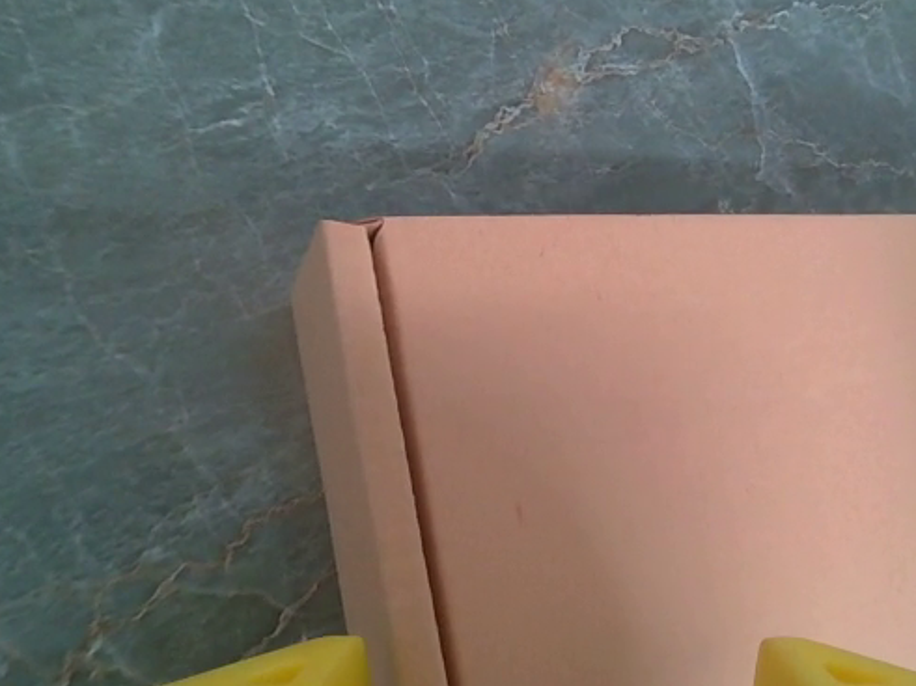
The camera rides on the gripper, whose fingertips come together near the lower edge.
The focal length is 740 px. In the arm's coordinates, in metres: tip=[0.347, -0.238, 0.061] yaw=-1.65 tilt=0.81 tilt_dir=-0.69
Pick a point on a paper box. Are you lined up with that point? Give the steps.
Paper box: pixel (711, 511)
Where the gripper would land if lowered vertically: (536, 664)
Offset right in the picture ~ 0.031 m
Offset up in the picture ~ 0.022 m
Picture right, in the arm's axes = (cos(yaw), sin(yaw)) = (cos(-1.65), sin(-1.65)) = (-0.079, -0.997)
Picture up, in the arm's axes = (-sin(yaw), cos(yaw)) = (0.997, -0.079)
Move = offset right * picture right + offset up * picture up = 0.031 * (-0.079, -0.997) + 0.022 * (0.997, -0.079) = (0.019, -0.033) m
Target = tip + move = (0.347, -0.238) + (0.019, -0.033) = (0.366, -0.271) m
Length of the move = sqrt(0.019**2 + (-0.033)**2) = 0.038 m
Lined up (within 0.02 m)? 0.038 >= 0.02, so no
